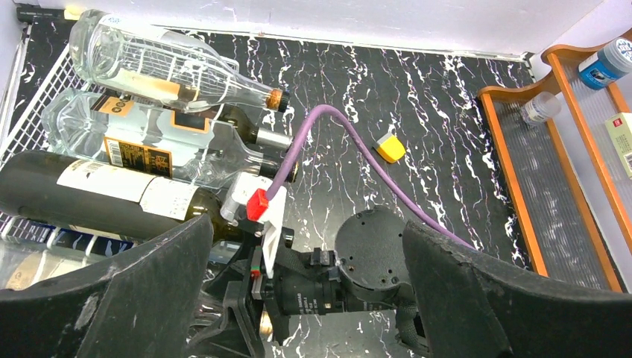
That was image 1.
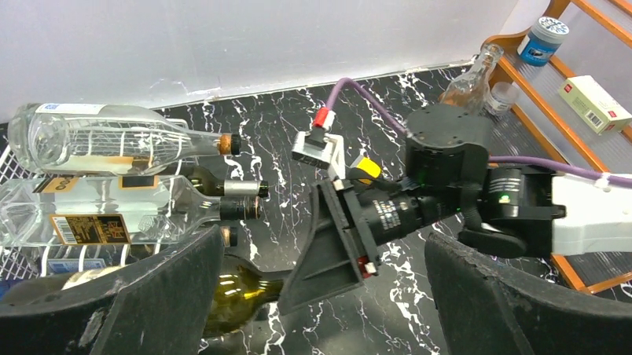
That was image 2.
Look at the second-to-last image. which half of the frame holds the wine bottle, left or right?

Left.

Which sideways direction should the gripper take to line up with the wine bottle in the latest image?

Left.

